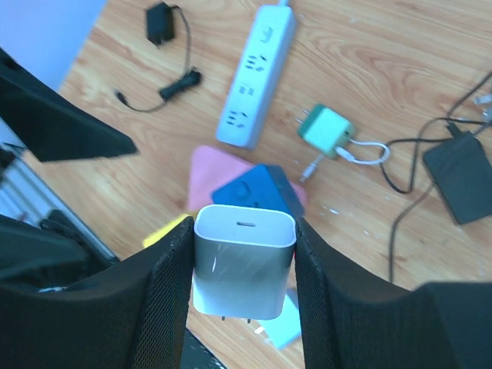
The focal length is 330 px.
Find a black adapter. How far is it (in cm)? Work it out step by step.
Location: (471, 187)
Endpoints: (447, 141), (487, 216)
Span in the image = √((487 − 447)² + (216 − 141)²) = 85 px
Real span ≈ 7.1 cm
Distance = focal length × real span ÷ span in the image = 330 × 7.1 ÷ 85 = 27.6 cm
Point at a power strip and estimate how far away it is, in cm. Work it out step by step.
Location: (265, 53)
Endpoints: (238, 66), (278, 79)
Span in the image = √((278 − 238)² + (79 − 66)²) = 42 px
Real span ≈ 5.0 cm
Distance = focal length × real span ÷ span in the image = 330 × 5.0 ÷ 42 = 39.3 cm
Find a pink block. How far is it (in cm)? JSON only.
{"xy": [217, 167], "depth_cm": 36.3}
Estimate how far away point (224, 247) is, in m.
0.129
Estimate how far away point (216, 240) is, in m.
0.129
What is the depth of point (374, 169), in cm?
34.0
